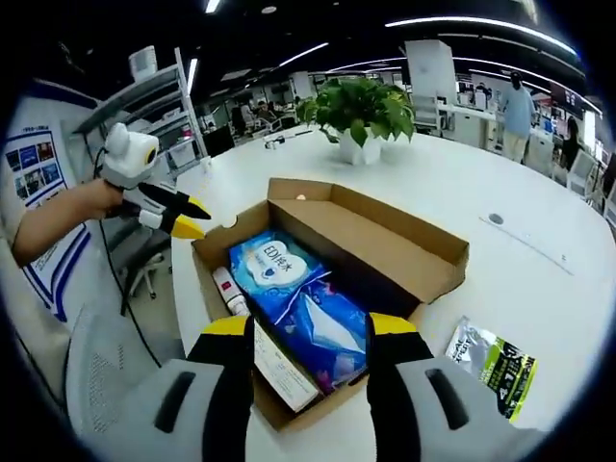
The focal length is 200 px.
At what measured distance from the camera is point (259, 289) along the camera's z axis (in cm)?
25.3

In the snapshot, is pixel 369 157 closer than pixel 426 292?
No

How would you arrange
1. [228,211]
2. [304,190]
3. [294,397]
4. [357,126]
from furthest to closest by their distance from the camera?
[228,211] > [357,126] > [304,190] > [294,397]

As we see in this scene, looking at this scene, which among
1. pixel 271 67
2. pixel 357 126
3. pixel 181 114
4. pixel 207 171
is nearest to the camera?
pixel 357 126

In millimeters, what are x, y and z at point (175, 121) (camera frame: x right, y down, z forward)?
(-1420, -1127, 1600)

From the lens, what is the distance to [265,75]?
5022 millimetres

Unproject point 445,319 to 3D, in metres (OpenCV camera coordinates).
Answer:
(0.172, 0.116, 0.195)

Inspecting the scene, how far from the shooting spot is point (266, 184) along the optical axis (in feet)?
2.134

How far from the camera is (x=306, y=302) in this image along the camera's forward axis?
0.206 metres

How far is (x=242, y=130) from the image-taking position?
5.089 m

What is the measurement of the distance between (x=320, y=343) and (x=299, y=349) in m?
0.023

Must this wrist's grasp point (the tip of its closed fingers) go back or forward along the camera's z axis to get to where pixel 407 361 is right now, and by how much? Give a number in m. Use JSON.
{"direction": "back", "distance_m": 0.071}

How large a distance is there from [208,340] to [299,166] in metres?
0.707

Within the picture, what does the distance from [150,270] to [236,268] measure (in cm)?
203.5

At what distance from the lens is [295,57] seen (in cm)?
438.8

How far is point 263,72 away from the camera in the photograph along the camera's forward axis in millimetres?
4931

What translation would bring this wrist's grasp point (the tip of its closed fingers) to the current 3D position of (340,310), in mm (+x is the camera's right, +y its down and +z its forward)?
(23, 37, 83)

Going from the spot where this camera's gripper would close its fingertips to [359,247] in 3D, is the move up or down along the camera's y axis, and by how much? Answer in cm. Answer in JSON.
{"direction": "up", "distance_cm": 3.2}

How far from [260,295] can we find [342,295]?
10.1 centimetres

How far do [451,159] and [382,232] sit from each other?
0.529 metres

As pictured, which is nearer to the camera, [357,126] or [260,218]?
[260,218]

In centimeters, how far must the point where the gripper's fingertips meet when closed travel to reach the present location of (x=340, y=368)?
7.1

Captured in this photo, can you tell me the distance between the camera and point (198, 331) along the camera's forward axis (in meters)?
0.249

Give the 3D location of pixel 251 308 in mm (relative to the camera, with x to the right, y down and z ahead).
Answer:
(-79, 112, 257)

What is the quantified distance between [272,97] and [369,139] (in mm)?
6372

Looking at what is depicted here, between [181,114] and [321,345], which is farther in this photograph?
[181,114]

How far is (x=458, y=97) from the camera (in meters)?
3.203
